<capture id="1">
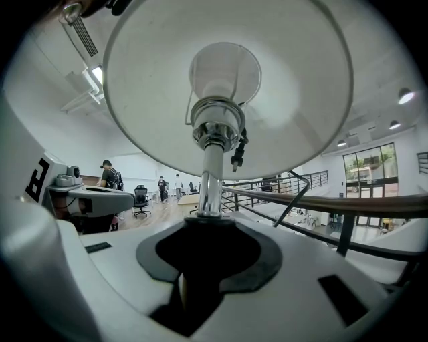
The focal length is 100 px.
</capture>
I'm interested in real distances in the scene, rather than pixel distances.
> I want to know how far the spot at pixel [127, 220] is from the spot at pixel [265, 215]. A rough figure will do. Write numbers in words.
four hundred three centimetres
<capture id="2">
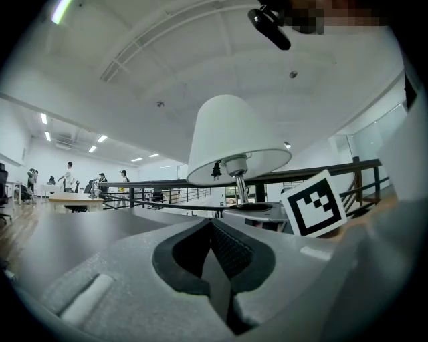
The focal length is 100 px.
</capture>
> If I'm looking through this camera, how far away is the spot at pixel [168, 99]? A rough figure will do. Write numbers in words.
two hundred sixty-eight centimetres
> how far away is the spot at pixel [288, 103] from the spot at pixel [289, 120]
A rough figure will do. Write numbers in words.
one hundred eight centimetres
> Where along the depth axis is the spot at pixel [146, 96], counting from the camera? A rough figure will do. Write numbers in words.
two hundred thirty centimetres
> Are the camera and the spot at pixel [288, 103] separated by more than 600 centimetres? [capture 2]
no
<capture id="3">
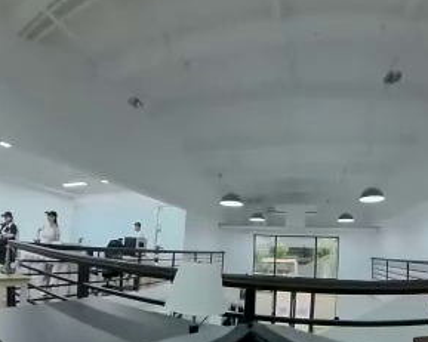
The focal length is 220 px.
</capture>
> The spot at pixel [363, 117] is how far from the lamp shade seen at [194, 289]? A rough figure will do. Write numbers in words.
four hundred thirty-one centimetres
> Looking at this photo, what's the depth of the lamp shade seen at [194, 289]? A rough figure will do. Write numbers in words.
sixty-six centimetres
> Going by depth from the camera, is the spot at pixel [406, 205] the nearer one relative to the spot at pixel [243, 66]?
no
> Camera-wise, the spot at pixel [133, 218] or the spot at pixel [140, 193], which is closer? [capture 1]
the spot at pixel [133, 218]
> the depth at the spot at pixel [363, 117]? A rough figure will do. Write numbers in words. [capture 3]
three hundred sixty-one centimetres
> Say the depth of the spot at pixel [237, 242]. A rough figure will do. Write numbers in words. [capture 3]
seven hundred eighty-five centimetres
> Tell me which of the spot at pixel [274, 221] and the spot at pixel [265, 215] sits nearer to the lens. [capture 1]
the spot at pixel [274, 221]
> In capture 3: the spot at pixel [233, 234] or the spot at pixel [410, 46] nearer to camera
the spot at pixel [410, 46]
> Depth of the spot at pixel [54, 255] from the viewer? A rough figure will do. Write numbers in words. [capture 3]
one hundred seventy-five centimetres
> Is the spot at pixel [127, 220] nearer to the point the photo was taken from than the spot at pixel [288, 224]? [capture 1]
no
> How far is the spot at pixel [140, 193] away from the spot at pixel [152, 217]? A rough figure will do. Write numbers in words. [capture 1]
one hundred ten centimetres
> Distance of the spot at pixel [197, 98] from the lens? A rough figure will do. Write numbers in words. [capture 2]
two hundred eighty-one centimetres
